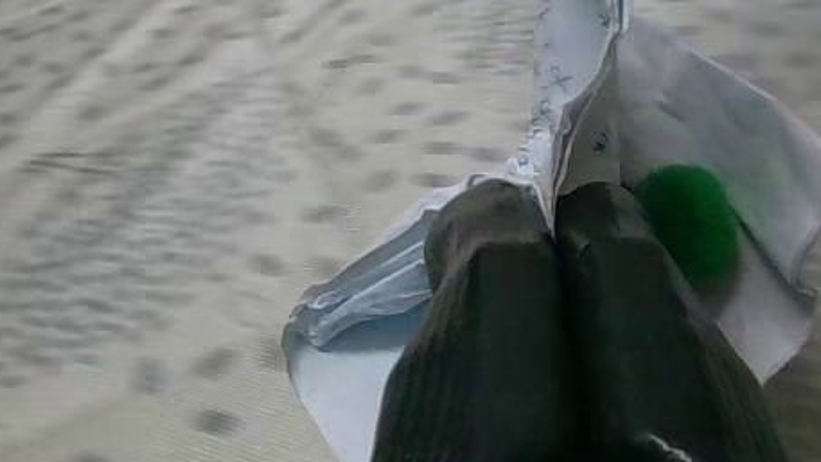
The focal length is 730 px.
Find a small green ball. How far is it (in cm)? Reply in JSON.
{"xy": [683, 200], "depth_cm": 12.2}
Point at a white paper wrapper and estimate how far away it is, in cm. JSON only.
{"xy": [636, 114], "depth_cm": 13.1}
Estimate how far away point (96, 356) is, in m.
0.16
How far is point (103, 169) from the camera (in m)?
0.20
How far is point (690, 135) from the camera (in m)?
0.13
